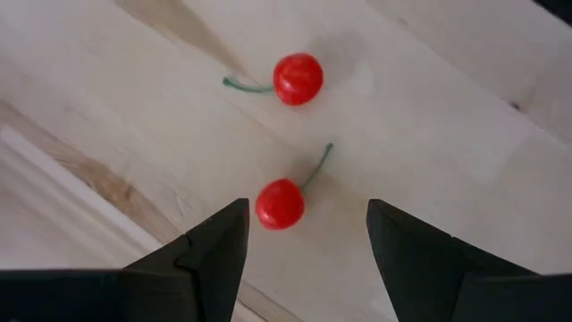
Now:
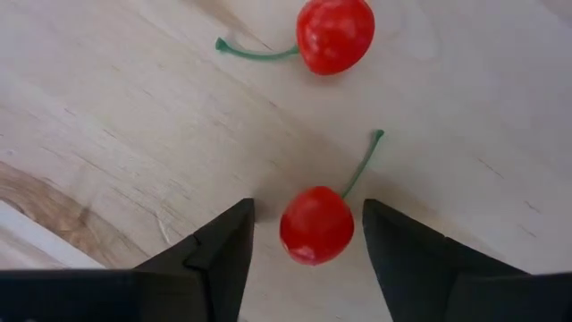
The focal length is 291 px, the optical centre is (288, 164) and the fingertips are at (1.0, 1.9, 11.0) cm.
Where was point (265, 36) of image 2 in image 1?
[256, 75]
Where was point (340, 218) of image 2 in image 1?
[296, 200]
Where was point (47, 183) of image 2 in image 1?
[106, 168]
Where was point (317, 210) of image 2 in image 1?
[279, 194]
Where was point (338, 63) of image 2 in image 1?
[300, 99]
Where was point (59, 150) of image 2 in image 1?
[116, 146]
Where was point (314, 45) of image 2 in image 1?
[284, 86]
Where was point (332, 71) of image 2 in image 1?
[296, 103]
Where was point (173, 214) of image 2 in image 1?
[187, 192]
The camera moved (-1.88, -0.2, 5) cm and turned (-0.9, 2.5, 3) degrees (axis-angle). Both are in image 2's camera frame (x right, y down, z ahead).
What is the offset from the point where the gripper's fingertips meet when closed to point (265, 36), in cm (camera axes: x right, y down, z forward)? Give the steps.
In image 1: (256, 75)
Lens distortion: small
Corrected for the turn = (256, 75) rotated by (0.9, -2.5, -3) degrees = (238, 72)
Shift in y = 72 - 36 = 36 px
Pixels from centre = 72 - 164 = -92 px
Depth = (focal length * move down - pixels from centre * move ahead) / shift = (291 * (-0.2) - (-92) * 5) / 36 = (-58.2 - (-460)) / 36 = 401.8 / 36 = 11.2 cm
Right of the camera = (x - centre x) * depth / focal length = (265 - 288) * 11.2 / 291 = -0.9 cm
Down from the camera = (y - centre y) * depth / focal length = (36 - 164) * 11.2 / 291 = -4.9 cm
From the fingertips = (right, down, depth) - fingertips = (-0.9, -4.9, 11.2) - (1.0, 1.9, 11.0) = (-1.9, -6.8, 0.2) cm
Between the fingers? no
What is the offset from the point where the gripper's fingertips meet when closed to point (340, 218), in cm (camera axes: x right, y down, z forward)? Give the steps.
In image 1: (296, 200)
Lens distortion: small
Corrected for the turn = (296, 200) rotated by (0.9, -2.5, -3) degrees = (285, 195)
Shift in x = 285 - 340 = -55 px
Pixels from centre = 285 - 288 = -3 px
Depth = (focal length * move right - pixels from centre * move ahead) / shift = (291 * (-1.88) - (-3) * 5) / (-55) = (-547.08 - (-15)) / (-55) = -532.08 / (-55) = 9.7 cm
Right of the camera = (x - centre x) * depth / focal length = (340 - 288) * 9.7 / 291 = 1.7 cm
Down from the camera = (y - centre y) * depth / focal length = (218 - 164) * 9.7 / 291 = 1.8 cm
From the fingertips = (right, down, depth) - fingertips = (1.7, 1.8, 9.7) - (1.0, 1.9, 11.0) = (0.7, -0.1, -1.3) cm
Between the fingers? yes
